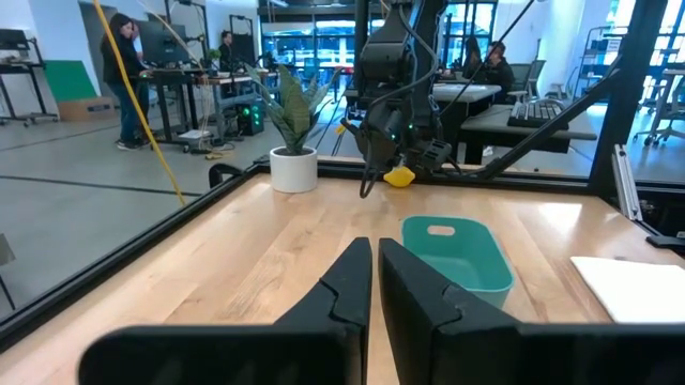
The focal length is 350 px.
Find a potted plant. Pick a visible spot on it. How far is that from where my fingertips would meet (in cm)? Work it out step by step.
Where the fingertips would meet: at (377, 256), depth: about 11.0 cm
Potted plant: at (293, 116), depth: about 64.2 cm
Ahead = object depth - fingertip depth = 64.2 - 11.0 = 53.2 cm
Right of the fingertips: about -10.5 cm
Down from the fingertips: about -16.7 cm
Straight-line distance = sqrt(ahead^2 + right^2 + down^2) = sqrt(53.2^2 + (-10.5)^2 + (-16.7)^2) = 56.7 cm
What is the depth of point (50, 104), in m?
5.049
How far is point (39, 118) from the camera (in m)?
5.245
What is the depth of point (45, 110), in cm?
505.8
